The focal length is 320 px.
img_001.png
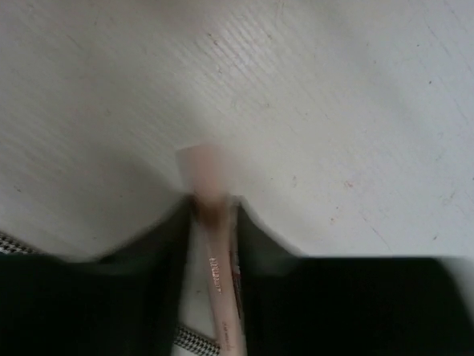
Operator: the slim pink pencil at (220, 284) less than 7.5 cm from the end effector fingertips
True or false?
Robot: true
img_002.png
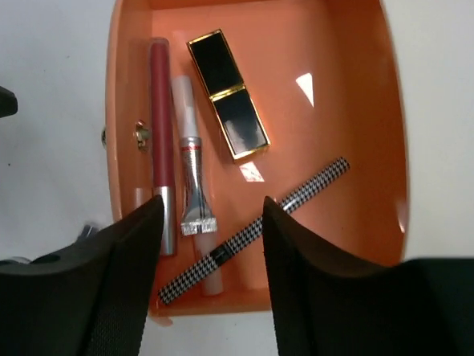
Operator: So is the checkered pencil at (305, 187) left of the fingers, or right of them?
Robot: right
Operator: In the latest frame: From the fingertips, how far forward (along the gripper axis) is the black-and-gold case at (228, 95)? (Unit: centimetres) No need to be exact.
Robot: approximately 6 cm
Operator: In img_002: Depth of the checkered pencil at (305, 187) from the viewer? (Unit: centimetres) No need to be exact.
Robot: approximately 18 cm
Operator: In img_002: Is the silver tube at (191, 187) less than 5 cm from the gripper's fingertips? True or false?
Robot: true
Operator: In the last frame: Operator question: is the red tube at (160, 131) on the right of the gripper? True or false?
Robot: false
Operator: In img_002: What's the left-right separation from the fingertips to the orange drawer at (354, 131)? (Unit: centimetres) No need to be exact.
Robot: right: 8 cm
